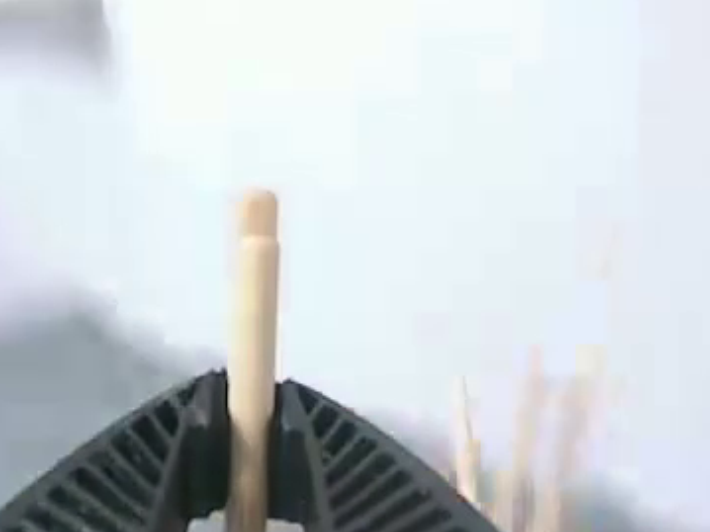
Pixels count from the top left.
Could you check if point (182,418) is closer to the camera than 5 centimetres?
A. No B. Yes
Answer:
A. No
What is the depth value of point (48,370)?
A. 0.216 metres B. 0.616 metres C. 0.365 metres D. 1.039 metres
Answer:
B. 0.616 metres
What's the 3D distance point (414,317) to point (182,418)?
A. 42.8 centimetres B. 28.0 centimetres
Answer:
A. 42.8 centimetres
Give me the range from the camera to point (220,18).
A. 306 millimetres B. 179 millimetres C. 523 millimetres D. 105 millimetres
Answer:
C. 523 millimetres
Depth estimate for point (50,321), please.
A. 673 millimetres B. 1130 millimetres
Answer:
A. 673 millimetres
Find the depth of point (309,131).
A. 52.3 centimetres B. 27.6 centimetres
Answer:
A. 52.3 centimetres
